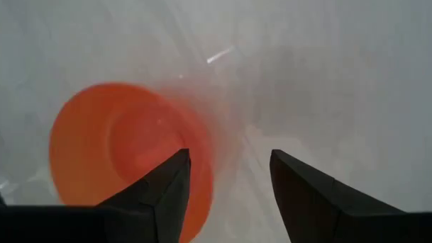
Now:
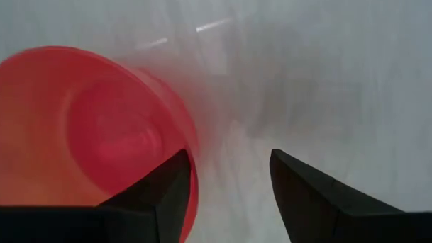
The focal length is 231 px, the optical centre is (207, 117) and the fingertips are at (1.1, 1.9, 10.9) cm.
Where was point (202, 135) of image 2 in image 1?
[216, 141]
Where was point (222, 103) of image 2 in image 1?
[231, 111]
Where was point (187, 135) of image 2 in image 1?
[203, 142]
